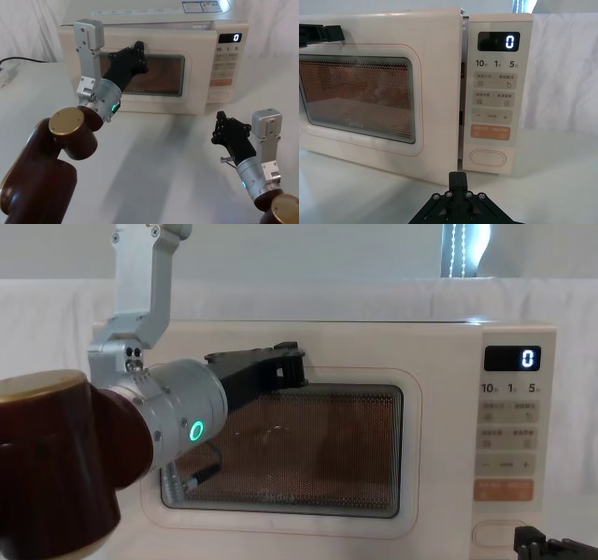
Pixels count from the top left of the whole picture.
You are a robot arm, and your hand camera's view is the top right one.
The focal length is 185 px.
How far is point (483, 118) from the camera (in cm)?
27.3
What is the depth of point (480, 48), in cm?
24.1
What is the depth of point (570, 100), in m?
0.529
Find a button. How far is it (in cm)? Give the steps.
Location: (487, 158)
Opposite edges: (469, 156), (506, 159)
Size in pixels = √((506 - 469)² + (159 - 156)²) = 37 px
Actual size ≈ 5.8 cm
Depth = focal length · actual size / size in pixels = 185 · 5.8 / 37 = 29.0 cm
